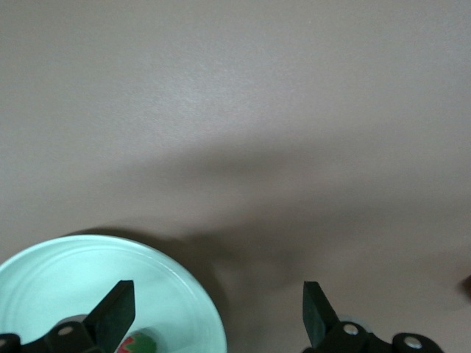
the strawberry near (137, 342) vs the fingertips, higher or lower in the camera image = Lower.
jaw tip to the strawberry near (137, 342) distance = 4.7 inches.
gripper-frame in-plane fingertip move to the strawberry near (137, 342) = 2.8 inches to the left and 3.0 inches down.
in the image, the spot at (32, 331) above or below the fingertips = Below.
